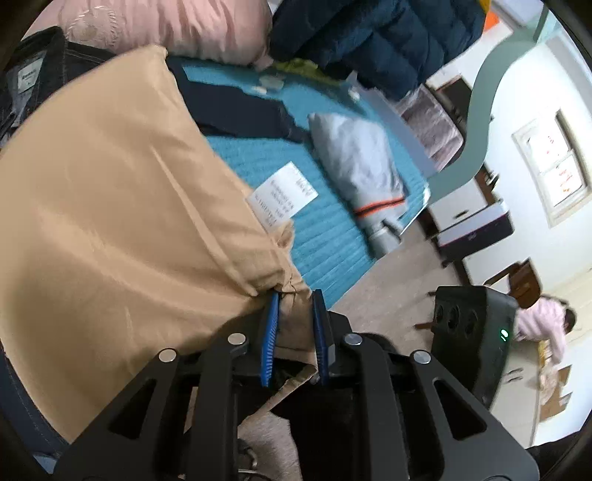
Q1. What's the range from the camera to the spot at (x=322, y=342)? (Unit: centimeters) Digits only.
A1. 8.0

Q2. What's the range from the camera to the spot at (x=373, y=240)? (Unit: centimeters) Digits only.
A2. 39.4

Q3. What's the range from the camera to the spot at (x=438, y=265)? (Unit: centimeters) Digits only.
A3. 175.2

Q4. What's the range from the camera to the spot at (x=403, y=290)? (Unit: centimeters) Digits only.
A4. 127.5

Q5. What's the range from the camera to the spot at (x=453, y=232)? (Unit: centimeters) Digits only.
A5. 158.6

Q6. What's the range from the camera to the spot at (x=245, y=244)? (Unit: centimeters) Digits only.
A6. 11.3

